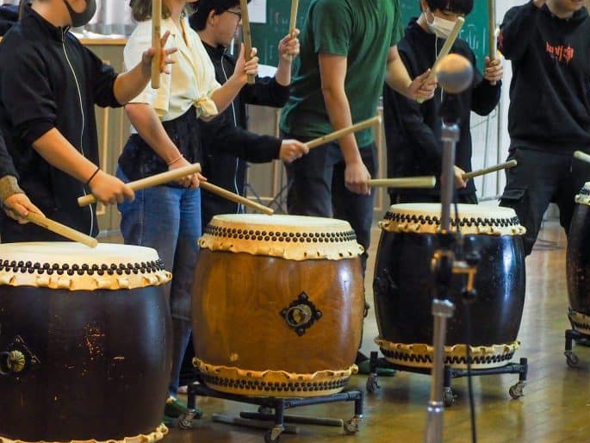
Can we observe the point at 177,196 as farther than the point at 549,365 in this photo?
No

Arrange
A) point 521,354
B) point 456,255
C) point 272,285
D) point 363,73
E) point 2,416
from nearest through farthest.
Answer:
point 456,255 < point 2,416 < point 272,285 < point 363,73 < point 521,354

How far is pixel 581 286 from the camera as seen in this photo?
5101 millimetres

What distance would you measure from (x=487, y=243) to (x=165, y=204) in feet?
3.53

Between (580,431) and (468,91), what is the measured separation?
188 cm

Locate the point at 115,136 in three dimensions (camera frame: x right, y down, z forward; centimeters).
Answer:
(-106, -50, 788)

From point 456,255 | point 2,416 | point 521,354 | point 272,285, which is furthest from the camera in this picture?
point 521,354

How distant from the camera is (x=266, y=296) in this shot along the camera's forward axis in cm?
380

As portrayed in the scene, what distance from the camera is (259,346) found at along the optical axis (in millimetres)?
3852

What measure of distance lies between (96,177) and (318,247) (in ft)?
2.73

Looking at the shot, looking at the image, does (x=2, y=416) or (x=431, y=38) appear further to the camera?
(x=431, y=38)

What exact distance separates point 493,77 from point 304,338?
1.54m

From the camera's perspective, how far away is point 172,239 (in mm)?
3958

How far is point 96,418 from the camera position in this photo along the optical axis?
3.07 meters

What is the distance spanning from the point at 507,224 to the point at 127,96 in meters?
1.44

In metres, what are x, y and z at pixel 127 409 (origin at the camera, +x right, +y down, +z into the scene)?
(-0.39, 0.43, 3.10)

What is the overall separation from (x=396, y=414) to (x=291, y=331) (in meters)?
0.63

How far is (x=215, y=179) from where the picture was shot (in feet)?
14.2

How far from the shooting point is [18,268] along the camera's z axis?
121 inches

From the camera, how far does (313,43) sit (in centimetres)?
448

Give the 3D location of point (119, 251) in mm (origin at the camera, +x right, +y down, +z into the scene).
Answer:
(-415, 70, 3171)

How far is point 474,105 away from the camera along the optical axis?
16.7ft

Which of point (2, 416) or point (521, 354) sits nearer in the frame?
point (2, 416)
